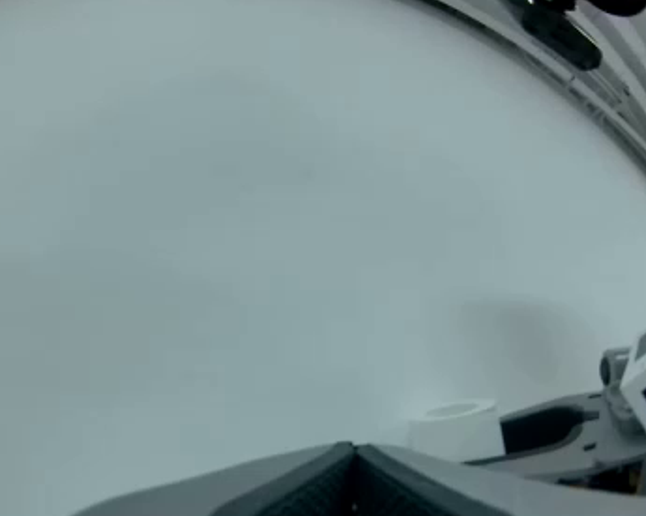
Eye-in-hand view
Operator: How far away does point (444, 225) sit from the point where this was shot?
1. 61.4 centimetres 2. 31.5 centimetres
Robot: 2
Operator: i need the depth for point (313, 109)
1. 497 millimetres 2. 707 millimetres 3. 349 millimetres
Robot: 3
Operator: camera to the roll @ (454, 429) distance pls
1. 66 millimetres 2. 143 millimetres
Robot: 2
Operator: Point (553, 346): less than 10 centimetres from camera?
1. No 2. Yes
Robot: 1
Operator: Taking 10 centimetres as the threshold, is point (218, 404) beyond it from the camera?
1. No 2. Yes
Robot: 2
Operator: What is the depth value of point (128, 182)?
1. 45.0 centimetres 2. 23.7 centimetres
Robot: 2
